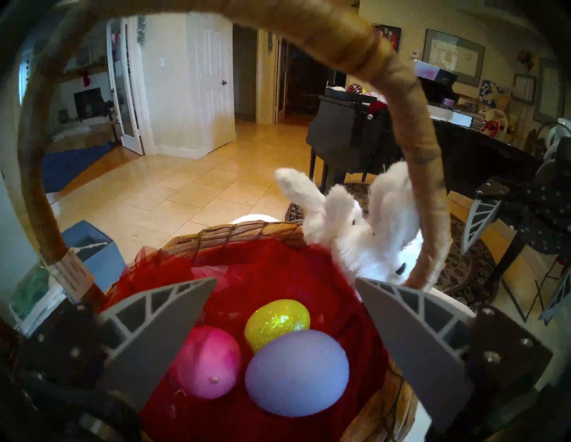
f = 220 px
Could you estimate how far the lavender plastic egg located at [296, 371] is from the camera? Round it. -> 0.1 metres from the camera.
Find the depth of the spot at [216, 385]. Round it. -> About 0.1 metres.
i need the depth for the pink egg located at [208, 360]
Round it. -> 0.1 metres.
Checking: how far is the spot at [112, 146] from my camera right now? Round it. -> Maybe 3.1 metres.
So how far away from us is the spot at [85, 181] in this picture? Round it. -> I'd say 2.2 metres.
